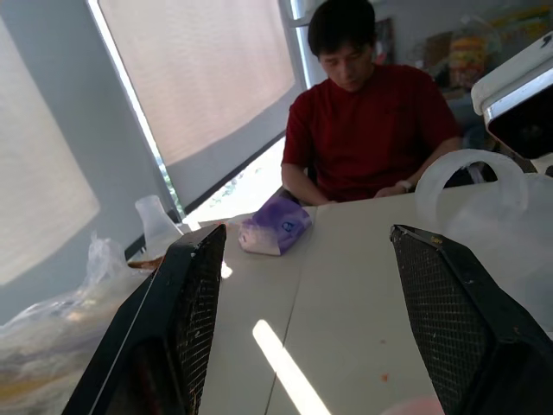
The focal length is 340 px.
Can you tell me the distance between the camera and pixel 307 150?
112.2 centimetres

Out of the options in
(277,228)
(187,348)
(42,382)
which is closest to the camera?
(187,348)

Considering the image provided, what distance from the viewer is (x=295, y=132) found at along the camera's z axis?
1111 mm

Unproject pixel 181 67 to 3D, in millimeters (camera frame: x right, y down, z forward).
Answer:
(-329, -490, 1191)

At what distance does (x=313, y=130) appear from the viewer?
1116mm

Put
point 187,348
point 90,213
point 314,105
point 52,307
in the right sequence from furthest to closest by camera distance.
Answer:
point 314,105 > point 90,213 > point 52,307 > point 187,348

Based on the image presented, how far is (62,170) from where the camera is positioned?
822 millimetres

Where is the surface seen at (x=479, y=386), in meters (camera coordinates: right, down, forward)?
(0.038, 0.034, 0.063)

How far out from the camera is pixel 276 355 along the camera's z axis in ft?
1.401

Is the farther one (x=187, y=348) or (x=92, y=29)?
(x=92, y=29)

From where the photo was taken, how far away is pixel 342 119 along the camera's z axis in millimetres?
1056

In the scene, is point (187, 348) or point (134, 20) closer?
point (187, 348)

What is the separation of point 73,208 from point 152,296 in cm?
91.3

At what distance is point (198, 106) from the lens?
4.173 feet

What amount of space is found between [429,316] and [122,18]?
1175 mm

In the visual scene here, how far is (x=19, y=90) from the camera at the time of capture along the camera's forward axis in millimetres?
743

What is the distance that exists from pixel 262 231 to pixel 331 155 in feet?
1.836

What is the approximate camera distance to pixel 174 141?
1174 mm

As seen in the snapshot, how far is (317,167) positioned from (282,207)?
520 mm

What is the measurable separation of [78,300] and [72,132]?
1.717ft

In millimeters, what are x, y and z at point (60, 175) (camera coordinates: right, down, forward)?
(-520, -79, 817)

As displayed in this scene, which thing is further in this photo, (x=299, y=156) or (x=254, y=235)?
(x=299, y=156)
